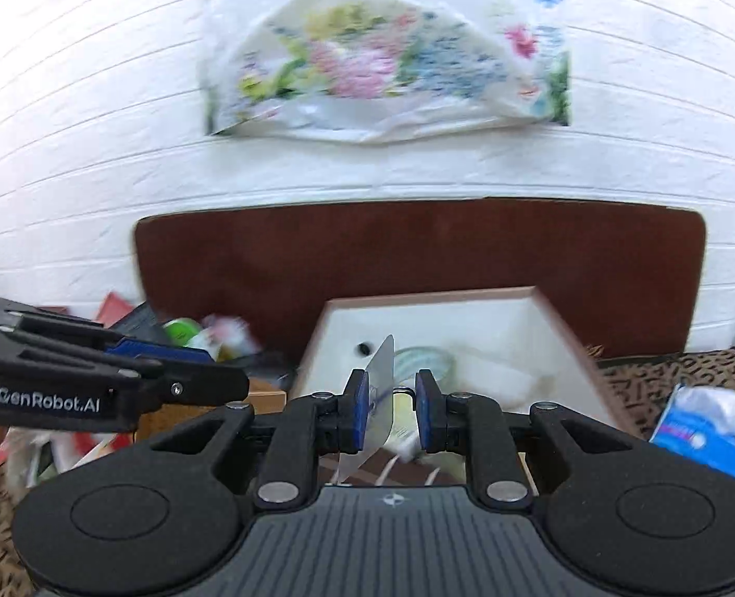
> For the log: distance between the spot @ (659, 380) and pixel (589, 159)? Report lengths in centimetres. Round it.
approximately 33cm
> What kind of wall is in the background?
A white-painted brick wall
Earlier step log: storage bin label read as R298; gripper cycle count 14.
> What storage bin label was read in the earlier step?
R298
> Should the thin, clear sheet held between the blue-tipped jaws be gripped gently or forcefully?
Gently
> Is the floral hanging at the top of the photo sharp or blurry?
Blurry
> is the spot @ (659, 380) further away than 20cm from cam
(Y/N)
Y
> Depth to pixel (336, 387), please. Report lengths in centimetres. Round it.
approximately 48cm
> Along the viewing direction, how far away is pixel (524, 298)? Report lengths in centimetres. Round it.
approximately 47cm
